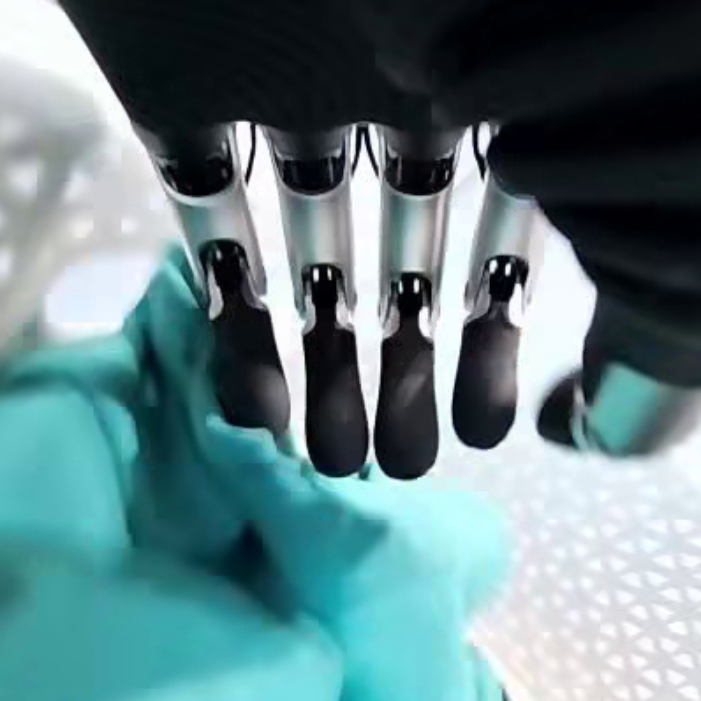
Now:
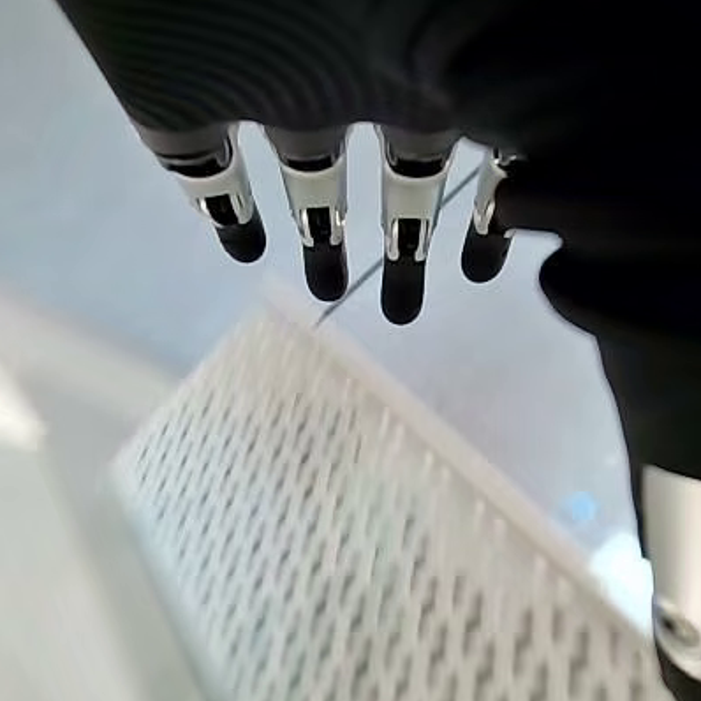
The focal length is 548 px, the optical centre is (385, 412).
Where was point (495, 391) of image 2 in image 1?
hidden
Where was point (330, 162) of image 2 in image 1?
on the gripper
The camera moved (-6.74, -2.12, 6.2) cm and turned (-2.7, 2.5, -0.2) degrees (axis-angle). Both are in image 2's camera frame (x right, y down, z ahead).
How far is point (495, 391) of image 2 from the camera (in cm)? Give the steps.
Match in image 1: hidden, so can't triangulate
Estimated depth ≈ 67.8 cm
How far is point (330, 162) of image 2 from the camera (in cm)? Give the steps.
Match in image 1: it moves with the camera, so can't triangulate
Estimated depth ≈ 12.2 cm
